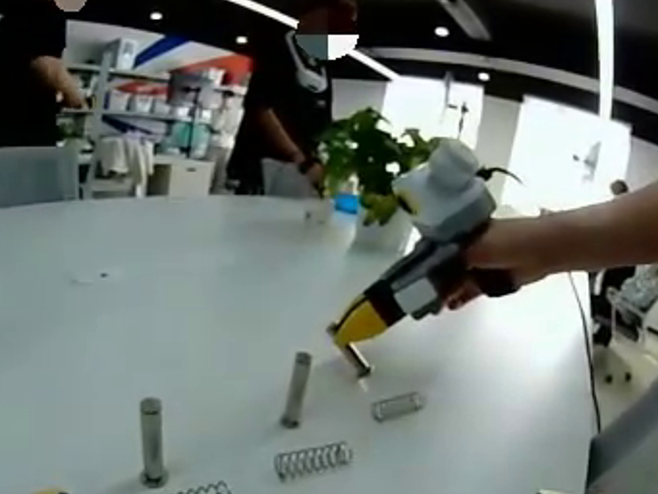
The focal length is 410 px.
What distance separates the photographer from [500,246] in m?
0.324

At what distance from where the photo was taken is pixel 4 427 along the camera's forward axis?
0.187 metres

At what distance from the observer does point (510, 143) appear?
14.126 feet

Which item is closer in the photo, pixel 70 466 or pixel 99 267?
pixel 70 466

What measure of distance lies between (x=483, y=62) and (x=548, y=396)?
4.532 m

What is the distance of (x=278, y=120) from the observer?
1.543 metres

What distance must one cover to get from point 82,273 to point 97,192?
249.1cm

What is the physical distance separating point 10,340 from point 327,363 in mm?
309

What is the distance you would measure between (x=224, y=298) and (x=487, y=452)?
0.346m

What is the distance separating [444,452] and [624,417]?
21.9 cm

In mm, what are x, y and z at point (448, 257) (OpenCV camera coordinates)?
(98, 6, 325)

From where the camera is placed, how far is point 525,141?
419.7 cm

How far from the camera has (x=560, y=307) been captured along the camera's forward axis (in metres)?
0.864

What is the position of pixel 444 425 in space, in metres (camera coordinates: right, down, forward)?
(0.103, 0.148, 0.317)

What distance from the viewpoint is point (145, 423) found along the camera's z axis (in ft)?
0.592

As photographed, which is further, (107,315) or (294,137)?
(294,137)

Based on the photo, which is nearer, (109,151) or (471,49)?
(109,151)

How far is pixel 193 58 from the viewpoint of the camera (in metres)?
4.614

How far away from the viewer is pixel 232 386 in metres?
0.310

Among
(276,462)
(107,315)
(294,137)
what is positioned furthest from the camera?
(294,137)

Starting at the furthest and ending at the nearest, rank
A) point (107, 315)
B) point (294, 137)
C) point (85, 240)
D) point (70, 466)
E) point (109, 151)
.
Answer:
point (109, 151), point (294, 137), point (85, 240), point (107, 315), point (70, 466)

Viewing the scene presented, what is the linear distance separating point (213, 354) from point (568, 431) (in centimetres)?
37.1

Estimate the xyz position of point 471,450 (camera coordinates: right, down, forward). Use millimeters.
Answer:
(121, 159, 288)
